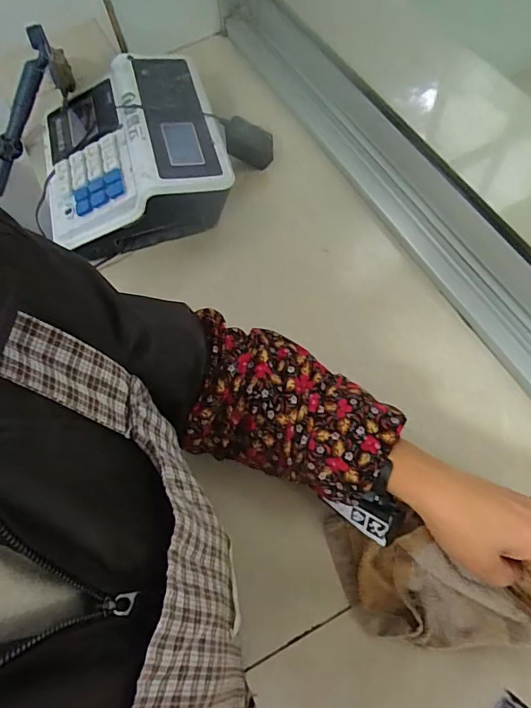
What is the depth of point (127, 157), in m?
0.534
